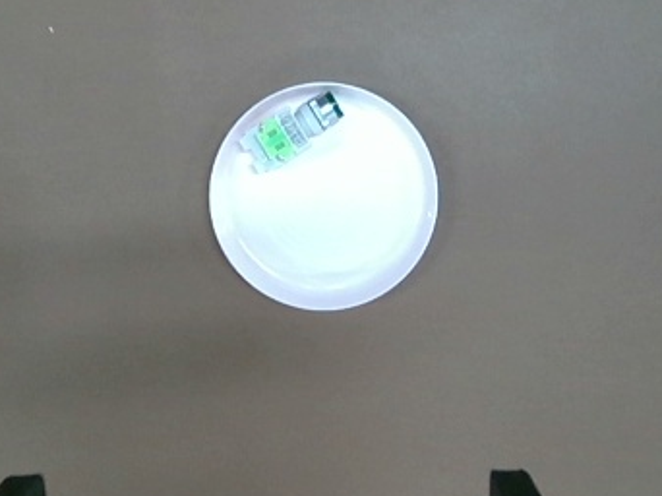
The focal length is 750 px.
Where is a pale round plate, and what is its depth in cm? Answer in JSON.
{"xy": [324, 231], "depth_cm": 61.9}
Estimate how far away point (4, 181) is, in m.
0.625
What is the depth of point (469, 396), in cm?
63.5
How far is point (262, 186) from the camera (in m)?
0.616
